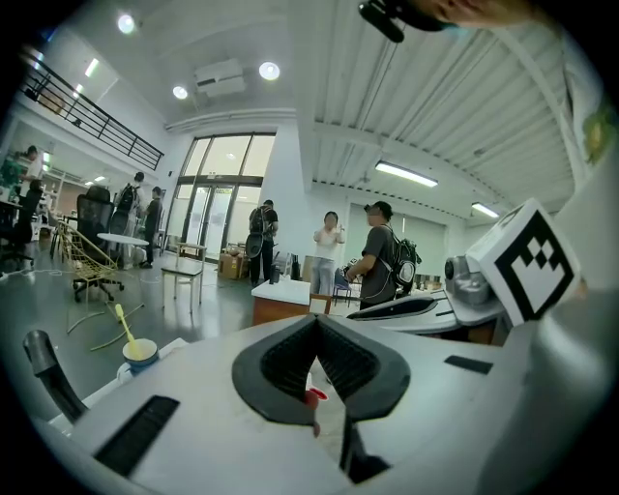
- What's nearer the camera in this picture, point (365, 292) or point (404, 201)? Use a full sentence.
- Comparing point (365, 292) and point (404, 201), the smaller distance from the camera belongs to point (365, 292).
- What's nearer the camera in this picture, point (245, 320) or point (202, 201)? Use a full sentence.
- Comparing point (245, 320) and point (202, 201), the smaller distance from the camera belongs to point (245, 320).
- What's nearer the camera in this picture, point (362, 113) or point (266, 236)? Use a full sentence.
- Comparing point (362, 113) and point (266, 236), the smaller distance from the camera belongs to point (362, 113).
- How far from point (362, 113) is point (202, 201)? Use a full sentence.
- A string stretched from point (202, 201) to point (362, 113) would measure 467 cm.
